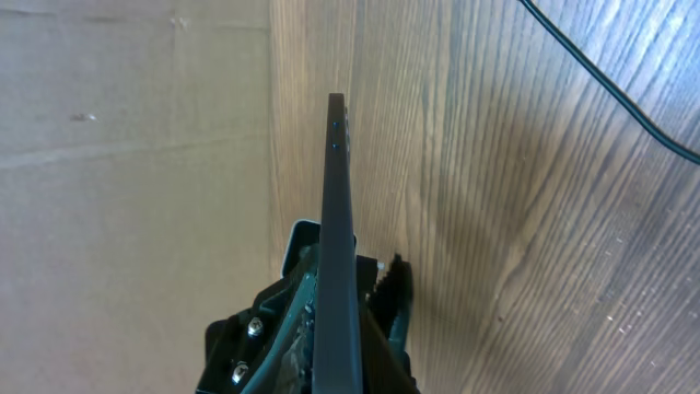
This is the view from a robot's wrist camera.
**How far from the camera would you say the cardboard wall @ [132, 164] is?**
The camera is 414 mm from the cardboard wall @ [132, 164].

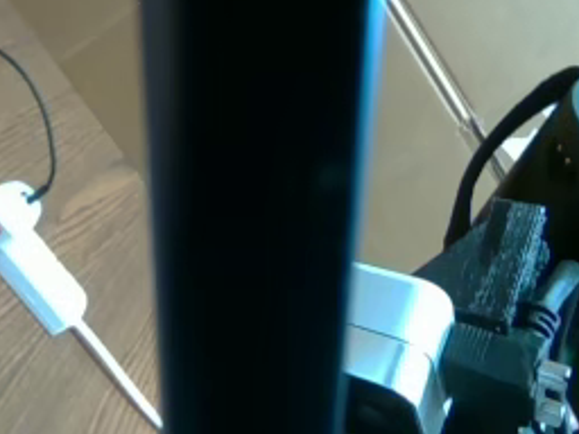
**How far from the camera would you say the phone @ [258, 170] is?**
The camera is 48 mm from the phone @ [258, 170].

